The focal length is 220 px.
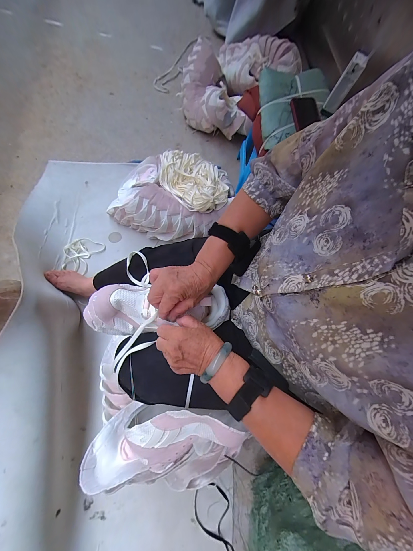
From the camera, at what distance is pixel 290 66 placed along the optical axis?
91.6cm

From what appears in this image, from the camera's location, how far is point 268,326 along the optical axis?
28.7 cm

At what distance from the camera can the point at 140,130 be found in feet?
3.643

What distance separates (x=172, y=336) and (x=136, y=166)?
88.0cm

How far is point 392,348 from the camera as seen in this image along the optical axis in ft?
0.547

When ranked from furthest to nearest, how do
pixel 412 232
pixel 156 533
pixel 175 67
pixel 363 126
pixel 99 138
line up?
pixel 175 67
pixel 99 138
pixel 156 533
pixel 363 126
pixel 412 232

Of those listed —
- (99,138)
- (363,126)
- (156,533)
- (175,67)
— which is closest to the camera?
(363,126)

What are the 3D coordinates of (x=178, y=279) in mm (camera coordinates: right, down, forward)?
(-44, 6, 335)

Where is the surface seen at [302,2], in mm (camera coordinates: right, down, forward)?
(550, -1566, 1241)

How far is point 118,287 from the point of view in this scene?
398 millimetres

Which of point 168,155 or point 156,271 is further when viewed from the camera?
point 168,155

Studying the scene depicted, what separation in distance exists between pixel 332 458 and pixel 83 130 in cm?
141.0

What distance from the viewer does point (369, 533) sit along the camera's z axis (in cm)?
18.7

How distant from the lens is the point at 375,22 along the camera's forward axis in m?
0.905

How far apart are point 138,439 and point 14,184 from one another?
1.114 meters

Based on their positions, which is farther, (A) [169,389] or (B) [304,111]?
(B) [304,111]

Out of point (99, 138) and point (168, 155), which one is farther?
point (99, 138)

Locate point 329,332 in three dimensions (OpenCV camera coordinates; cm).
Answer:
(11.6, 5.3, 20.4)

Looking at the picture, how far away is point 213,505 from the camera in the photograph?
61.6 cm

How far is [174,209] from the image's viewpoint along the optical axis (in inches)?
29.01

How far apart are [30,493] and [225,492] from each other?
1.628 feet

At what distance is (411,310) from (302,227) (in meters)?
0.136

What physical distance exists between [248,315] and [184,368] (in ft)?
0.436
